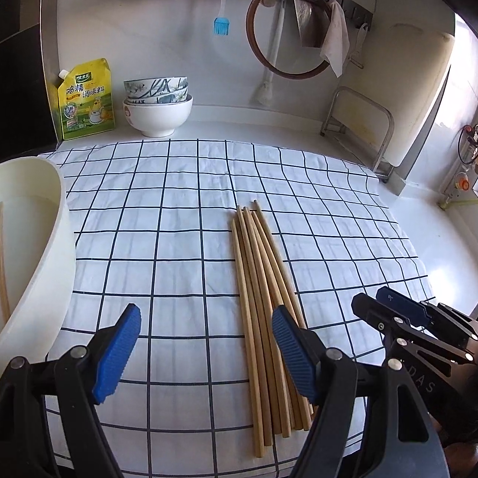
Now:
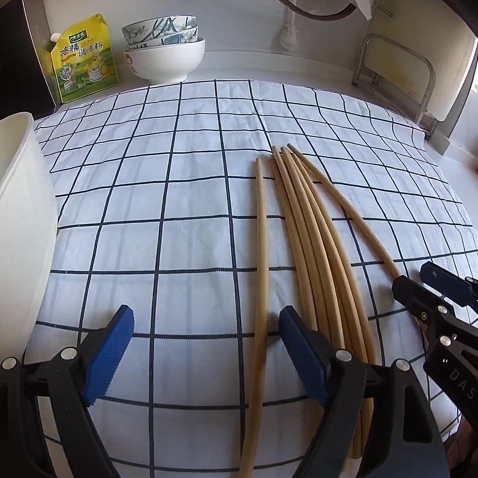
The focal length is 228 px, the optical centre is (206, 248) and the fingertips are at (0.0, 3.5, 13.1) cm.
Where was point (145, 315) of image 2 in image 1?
[145, 324]
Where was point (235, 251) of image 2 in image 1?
[205, 283]
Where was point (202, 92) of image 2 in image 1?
[186, 151]
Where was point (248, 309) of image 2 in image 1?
[214, 322]
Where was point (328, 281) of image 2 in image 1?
[268, 305]
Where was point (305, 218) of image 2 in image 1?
[254, 261]
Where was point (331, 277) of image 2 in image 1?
[271, 302]
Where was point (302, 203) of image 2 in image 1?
[253, 250]
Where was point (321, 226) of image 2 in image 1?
[265, 267]
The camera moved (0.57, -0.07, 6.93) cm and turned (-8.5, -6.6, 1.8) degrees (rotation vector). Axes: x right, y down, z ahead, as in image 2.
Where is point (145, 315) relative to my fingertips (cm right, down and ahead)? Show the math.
In image 1: (145, 324)
Lens distortion: too large to triangulate
Estimated depth ~ 12.1 cm
Right of the camera ~ -3.4 cm
Down from the camera ~ 3.7 cm
From the fingertips = (right, down, depth) - fingertips = (-3.4, 3.7, 12.1) - (0.0, 3.5, 13.1) = (-3.4, 0.2, -1.0) cm
If I closed now, would that point be between the fingertips? maybe
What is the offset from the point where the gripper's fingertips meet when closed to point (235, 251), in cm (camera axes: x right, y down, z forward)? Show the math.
In image 1: (205, 283)
Lens distortion: small
With the camera's turn undone = (205, 283) rotated by (8.5, 6.6, -1.8) degrees = (232, 249)
Parallax in x = 232 - 235 = -3 px, too small to triangulate
Estimated depth ~ 13.9 cm
Right of the camera = (x - centre x) * depth / focal length = (235 - 206) * 13.9 / 228 = 1.8 cm
Down from the camera = (y - centre y) * depth / focal length = (251 - 248) * 13.9 / 228 = 0.2 cm
From the fingertips = (right, down, depth) - fingertips = (1.8, 0.2, 13.9) - (0.0, 3.5, 13.1) = (1.8, -3.3, 0.8) cm
If I closed now, would that point be between the fingertips? no
